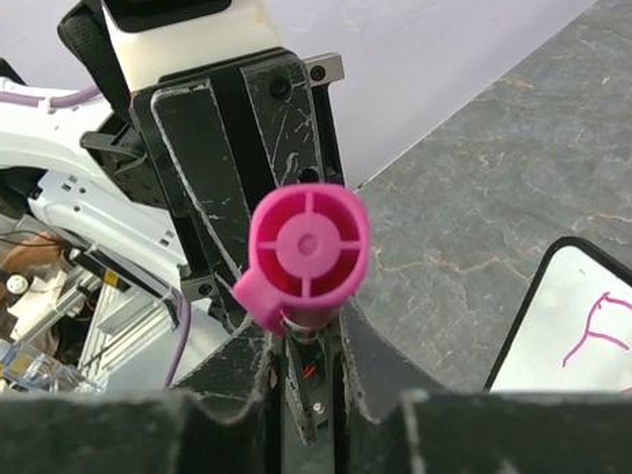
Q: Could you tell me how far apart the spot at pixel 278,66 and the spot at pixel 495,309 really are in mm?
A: 366
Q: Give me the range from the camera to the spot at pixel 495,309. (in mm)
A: 477
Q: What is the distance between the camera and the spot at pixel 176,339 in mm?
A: 836
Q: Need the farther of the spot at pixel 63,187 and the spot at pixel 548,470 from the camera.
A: spot at pixel 63,187
